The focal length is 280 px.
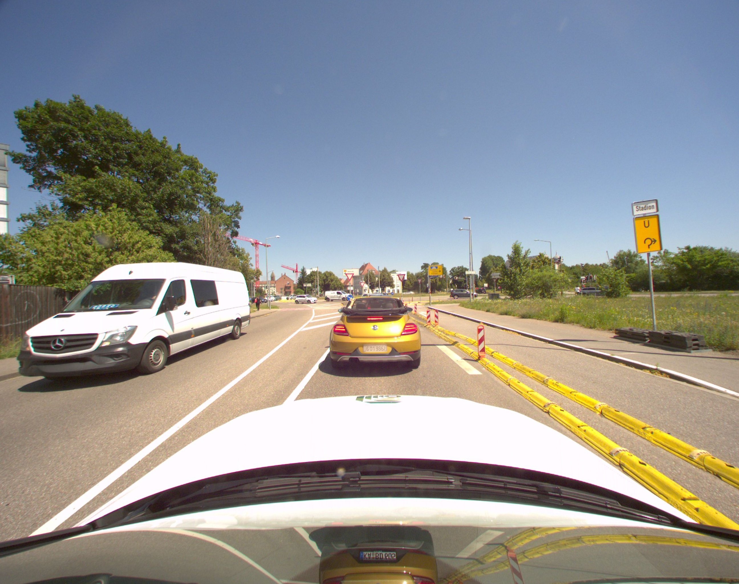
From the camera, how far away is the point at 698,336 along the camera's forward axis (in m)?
6.03

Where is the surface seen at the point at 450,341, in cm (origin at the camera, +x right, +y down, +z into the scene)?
(225, 150, 821)

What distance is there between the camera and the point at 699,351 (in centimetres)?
591

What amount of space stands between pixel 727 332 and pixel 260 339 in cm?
1351

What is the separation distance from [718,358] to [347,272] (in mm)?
27082

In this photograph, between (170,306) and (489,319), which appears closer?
(170,306)

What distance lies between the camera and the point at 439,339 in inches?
347

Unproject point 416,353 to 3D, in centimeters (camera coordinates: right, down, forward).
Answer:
(76, 114, 512)

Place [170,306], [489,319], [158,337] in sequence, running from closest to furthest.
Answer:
1. [158,337]
2. [170,306]
3. [489,319]

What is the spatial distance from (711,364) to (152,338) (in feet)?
35.9

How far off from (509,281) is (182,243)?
2877 cm

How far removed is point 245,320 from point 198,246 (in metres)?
14.2

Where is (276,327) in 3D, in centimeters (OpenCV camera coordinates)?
(-486, 181, 1368)

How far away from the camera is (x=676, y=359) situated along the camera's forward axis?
5.41 metres

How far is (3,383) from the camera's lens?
565 cm

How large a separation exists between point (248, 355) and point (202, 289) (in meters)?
2.58

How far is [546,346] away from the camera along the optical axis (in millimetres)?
7471

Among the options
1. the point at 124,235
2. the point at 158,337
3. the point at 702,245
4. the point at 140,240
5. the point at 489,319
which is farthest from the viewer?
the point at 702,245

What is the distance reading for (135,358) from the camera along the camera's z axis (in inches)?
222

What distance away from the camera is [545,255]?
7147 centimetres

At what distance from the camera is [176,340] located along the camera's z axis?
6610mm

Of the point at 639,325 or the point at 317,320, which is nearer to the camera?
the point at 639,325

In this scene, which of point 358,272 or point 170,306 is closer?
point 170,306
